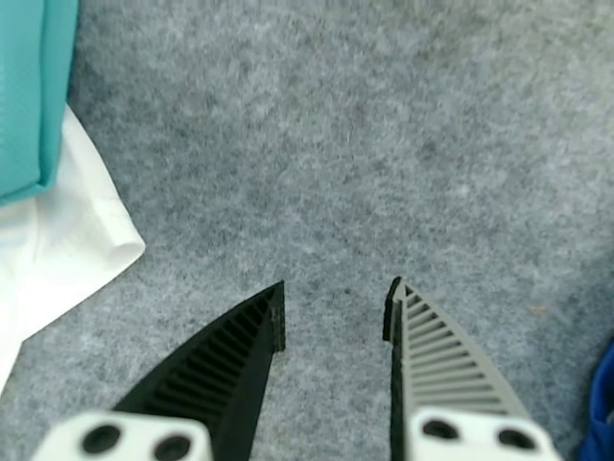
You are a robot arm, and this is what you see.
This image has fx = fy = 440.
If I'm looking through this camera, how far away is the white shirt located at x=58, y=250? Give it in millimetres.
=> 128 millimetres
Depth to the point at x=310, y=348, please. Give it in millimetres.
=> 140 millimetres
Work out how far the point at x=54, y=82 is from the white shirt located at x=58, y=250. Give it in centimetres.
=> 4.7 centimetres
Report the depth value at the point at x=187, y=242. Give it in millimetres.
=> 135 millimetres
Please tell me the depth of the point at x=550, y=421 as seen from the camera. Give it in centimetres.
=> 14.4 centimetres
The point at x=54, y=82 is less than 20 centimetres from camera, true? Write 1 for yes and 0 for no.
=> 1
